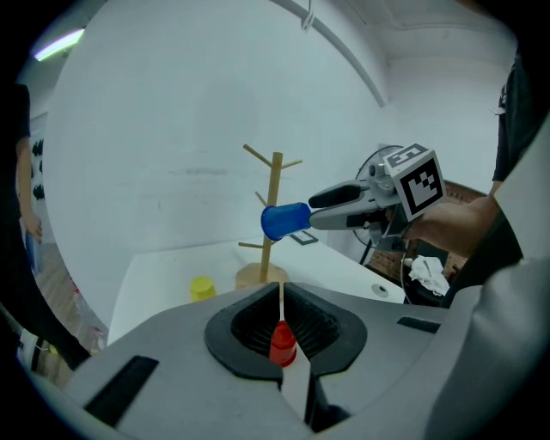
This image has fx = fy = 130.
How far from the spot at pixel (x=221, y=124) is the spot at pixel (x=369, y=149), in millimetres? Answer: 1329mm
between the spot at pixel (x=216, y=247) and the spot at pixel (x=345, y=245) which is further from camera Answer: The spot at pixel (x=345, y=245)
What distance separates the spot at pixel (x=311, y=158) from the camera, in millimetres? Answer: 656mm
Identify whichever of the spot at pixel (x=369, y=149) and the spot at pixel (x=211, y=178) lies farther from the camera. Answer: The spot at pixel (x=369, y=149)
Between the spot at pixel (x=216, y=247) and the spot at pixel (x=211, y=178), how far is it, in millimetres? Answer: 267mm
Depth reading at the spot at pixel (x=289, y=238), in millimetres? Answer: 658mm
